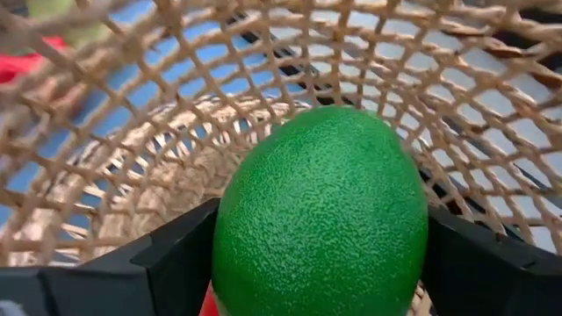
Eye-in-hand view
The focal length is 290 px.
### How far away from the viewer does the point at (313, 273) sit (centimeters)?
7.1 centimeters.

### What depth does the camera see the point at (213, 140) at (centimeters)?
25.9 centimeters.

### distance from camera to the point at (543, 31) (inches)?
5.0 inches.

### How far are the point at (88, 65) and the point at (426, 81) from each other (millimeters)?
205 millimeters.

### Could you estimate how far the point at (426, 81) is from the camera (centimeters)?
20.0 centimeters.

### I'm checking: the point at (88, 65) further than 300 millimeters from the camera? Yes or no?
No.

